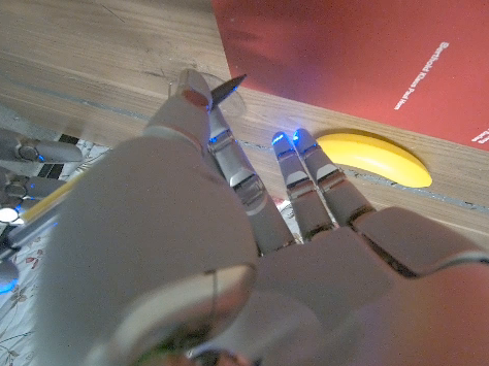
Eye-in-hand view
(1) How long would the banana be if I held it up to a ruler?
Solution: About 13.9 cm, I think.
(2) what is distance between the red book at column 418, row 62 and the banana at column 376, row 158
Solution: Looks like 13.6 cm.
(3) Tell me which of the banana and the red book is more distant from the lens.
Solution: The banana is farther.
